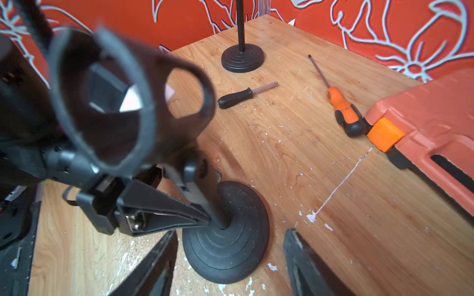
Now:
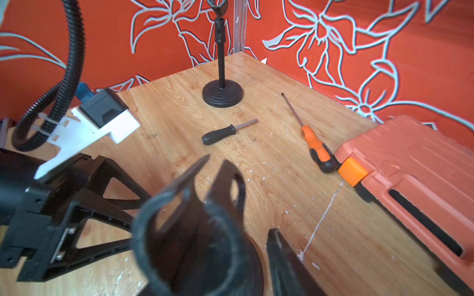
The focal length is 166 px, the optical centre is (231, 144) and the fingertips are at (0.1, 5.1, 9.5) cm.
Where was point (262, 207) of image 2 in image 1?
[275, 168]
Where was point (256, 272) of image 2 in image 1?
[262, 224]
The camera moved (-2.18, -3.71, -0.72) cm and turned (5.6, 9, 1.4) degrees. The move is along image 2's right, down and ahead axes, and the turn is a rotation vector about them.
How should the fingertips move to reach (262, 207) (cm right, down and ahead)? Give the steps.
Match in image 1: (275, 168)
Lens distortion: small, but non-square pixels can throw off triangulation
Estimated depth ≈ 27.4 cm
Right of the camera ≈ 5.0 cm
Down from the camera ≈ 9.8 cm
Offset = (right, down, depth) - fingertips = (5.0, 9.8, 27.4) - (0.1, 5.1, 9.5) = (4.9, 4.7, 17.9) cm
Between the fingers? no
